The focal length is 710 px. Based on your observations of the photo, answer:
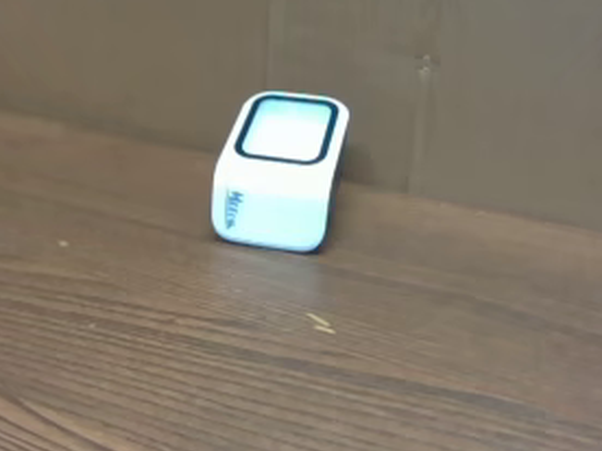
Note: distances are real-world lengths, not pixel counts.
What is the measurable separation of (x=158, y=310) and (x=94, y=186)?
0.715 ft

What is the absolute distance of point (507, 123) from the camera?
0.607 m

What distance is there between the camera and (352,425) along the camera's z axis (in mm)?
377

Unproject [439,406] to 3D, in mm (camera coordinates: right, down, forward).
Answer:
(75, 98, 395)

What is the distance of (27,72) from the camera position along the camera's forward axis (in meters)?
0.805

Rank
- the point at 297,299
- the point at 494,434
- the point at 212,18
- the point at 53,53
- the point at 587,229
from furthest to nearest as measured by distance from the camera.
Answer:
the point at 53,53 > the point at 212,18 > the point at 587,229 > the point at 297,299 > the point at 494,434

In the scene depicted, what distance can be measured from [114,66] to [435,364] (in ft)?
1.633

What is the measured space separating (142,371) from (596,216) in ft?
1.332

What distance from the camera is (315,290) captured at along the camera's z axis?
49.5cm

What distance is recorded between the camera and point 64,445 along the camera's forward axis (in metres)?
0.349

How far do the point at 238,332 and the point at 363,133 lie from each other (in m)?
0.284

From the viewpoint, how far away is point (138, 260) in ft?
1.696

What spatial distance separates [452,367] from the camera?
428mm

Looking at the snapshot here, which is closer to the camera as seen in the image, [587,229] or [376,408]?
[376,408]

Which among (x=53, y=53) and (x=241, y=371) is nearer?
(x=241, y=371)

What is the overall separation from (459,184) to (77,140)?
39.6cm

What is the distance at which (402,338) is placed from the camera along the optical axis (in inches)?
17.72

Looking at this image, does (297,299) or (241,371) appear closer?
(241,371)

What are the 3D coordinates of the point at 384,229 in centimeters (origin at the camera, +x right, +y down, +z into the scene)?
(6.8, 0.3, 58.6)

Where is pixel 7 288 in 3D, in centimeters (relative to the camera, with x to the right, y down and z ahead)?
(-20.0, 4.3, 47.2)

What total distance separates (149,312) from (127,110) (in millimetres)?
370

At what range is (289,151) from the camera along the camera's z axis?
1.787 ft

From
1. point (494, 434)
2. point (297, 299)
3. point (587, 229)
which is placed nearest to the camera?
point (494, 434)
